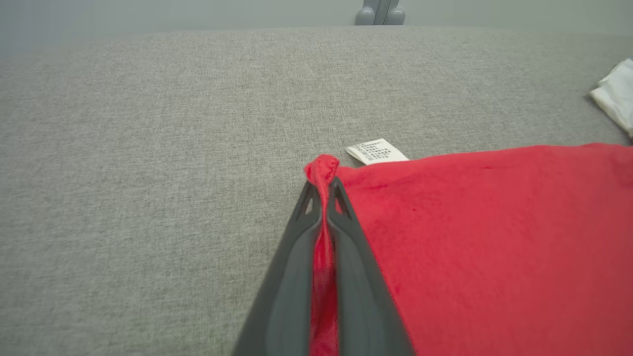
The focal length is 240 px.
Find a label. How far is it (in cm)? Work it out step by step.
Location: (372, 152)
Edges: (349, 154), (397, 149)
Size in the image = √((397 - 349)² + (154 - 149)²) = 48 px
Actual size ≈ 2.9 cm
Distance from the camera = focal length · actual size / size in the image = 240 · 2.9 / 48 = 14.5 cm
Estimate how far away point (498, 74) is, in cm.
19.2
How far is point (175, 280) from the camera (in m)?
0.104
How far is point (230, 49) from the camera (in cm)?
19.1
